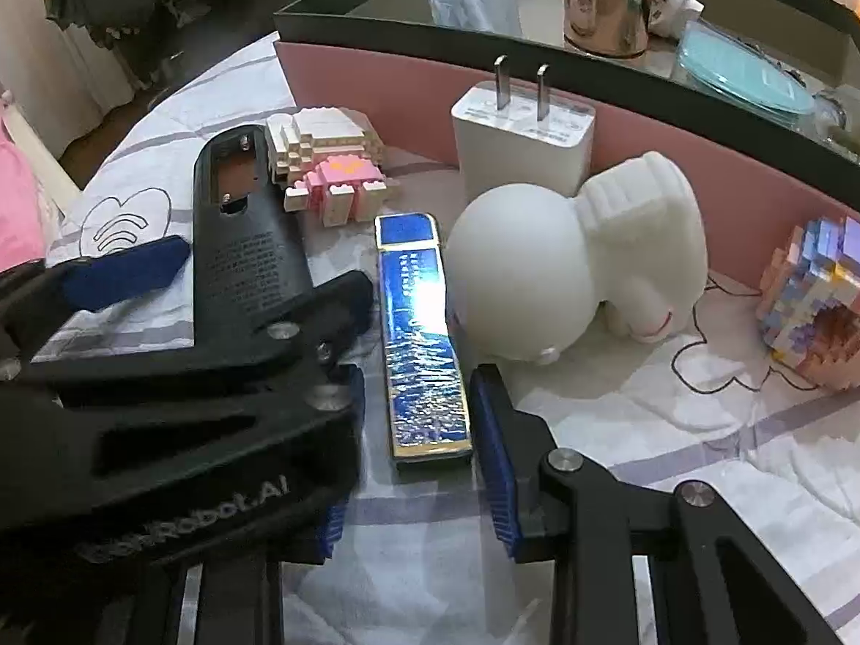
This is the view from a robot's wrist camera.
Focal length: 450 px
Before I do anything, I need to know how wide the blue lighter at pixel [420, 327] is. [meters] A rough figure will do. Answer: around 0.02 meters
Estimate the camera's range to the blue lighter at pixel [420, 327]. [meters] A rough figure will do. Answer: around 0.12 meters
